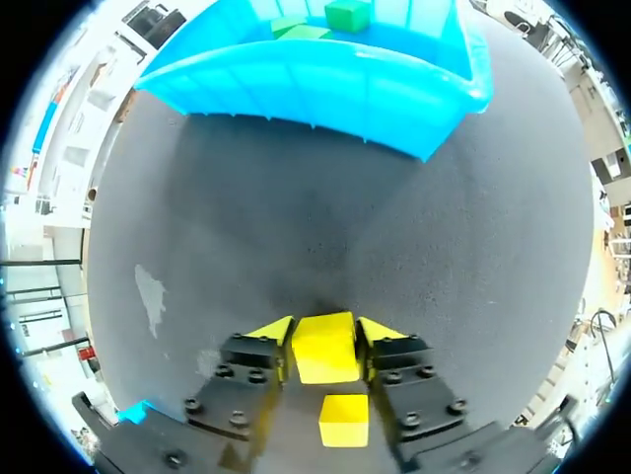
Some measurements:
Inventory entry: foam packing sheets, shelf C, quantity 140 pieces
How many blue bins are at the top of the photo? There is one blue bin at the top of the photo.
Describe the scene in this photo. A wide-angle camera looks down past a dark gripper that is holding a yellow block over a grey surface, with another yellow block close by. A bright blue bin with green blocks in it sits at the far side. A bright, cluttered room can be seen around the edges.
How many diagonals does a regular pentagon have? A regular pentagon has five diagonals.
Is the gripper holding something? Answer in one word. Yes
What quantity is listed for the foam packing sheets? 140 pieces
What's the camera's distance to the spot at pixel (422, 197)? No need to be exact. around 113 millimeters
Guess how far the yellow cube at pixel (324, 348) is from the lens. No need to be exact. around 84 millimeters
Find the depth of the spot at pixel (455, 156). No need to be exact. around 110 millimeters
